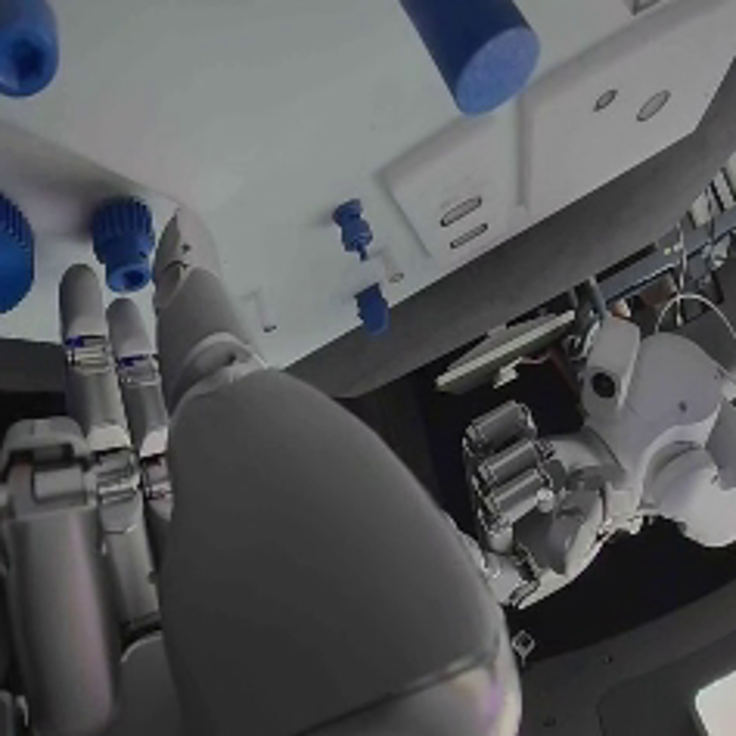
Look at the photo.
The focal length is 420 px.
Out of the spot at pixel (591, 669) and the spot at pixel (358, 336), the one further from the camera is the spot at pixel (591, 669).
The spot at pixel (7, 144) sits 2.9 inches from the camera.
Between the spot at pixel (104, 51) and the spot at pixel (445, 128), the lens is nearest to the spot at pixel (104, 51).
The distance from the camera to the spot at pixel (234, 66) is 3.3 inches.
